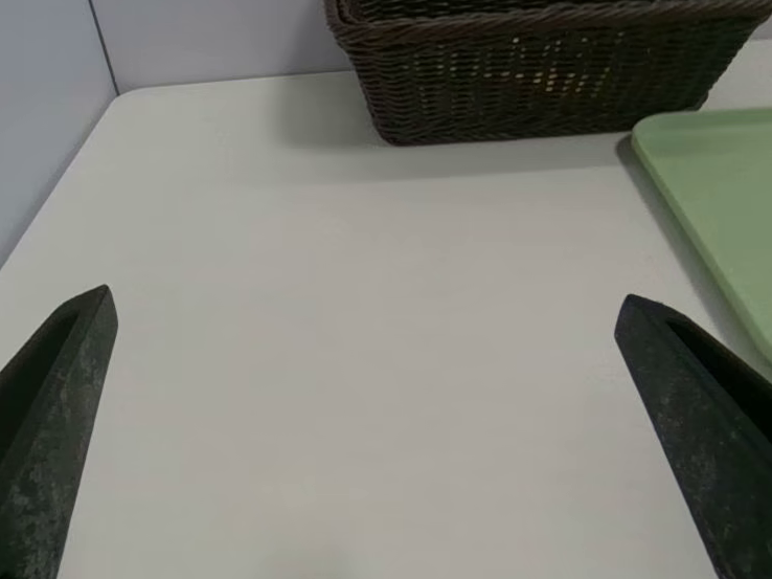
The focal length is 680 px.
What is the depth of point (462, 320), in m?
0.358
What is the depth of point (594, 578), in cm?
24.7
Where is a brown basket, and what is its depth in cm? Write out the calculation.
Position in the image: (557, 43)
Edges: (339, 47), (743, 47)
Span in the image = 743 − 339 = 404 px
Actual span ≈ 26.0 cm
Distance = focal length × actual span / span in the image = 680 × 26.0 / 404 = 43.8 cm
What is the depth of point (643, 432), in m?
0.292
